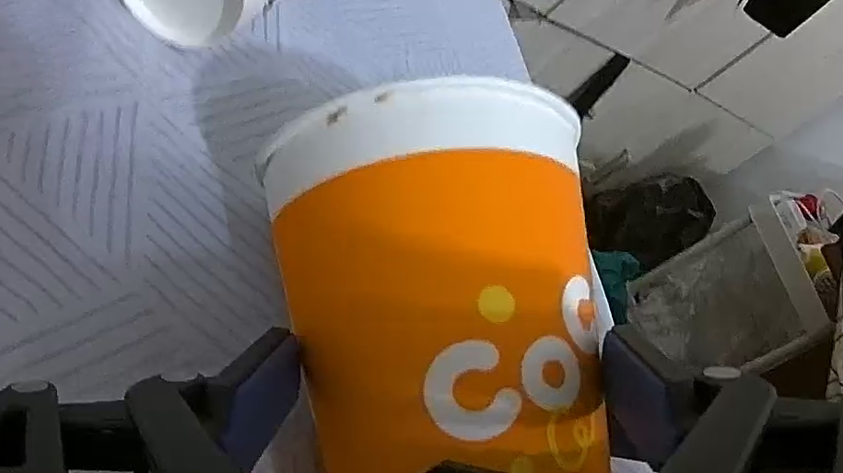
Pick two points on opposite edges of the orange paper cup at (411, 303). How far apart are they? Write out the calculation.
True size: about 6.8 cm
Opposite edges: (292, 327), (595, 268)
Size in pixels = sqrt((595 - 292)^2 + (327 - 268)^2) = 309 px
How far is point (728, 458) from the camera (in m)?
0.07
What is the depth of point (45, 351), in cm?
13.5
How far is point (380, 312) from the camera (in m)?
0.13
